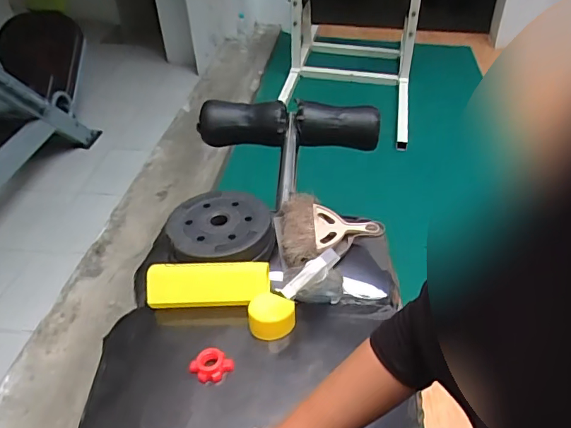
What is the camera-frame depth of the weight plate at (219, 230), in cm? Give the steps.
Edges: (164, 228), (273, 228)
Real size across the line of sight ≈ 18.9 cm
Size in pixels = 273 - 164 = 109 px
Focal length ≈ 470 px
Distance = focal length * real size / size in pixels = 470 * 18.9 / 109 = 81.5 cm
